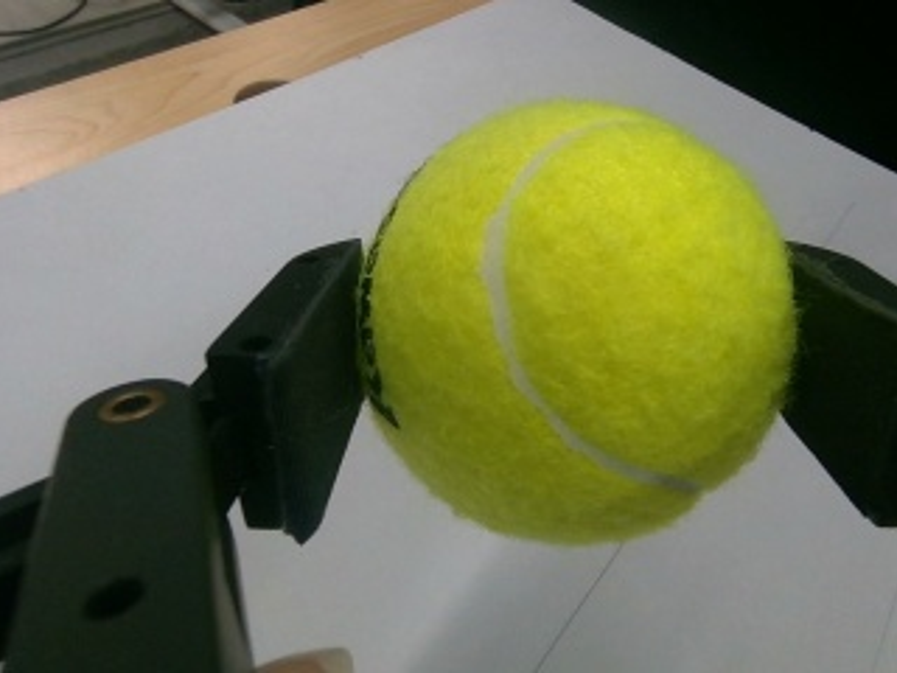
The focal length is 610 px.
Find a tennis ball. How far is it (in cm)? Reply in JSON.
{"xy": [578, 315], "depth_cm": 7.8}
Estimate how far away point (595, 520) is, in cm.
8.8
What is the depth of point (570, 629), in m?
0.200
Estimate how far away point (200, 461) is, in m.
0.065
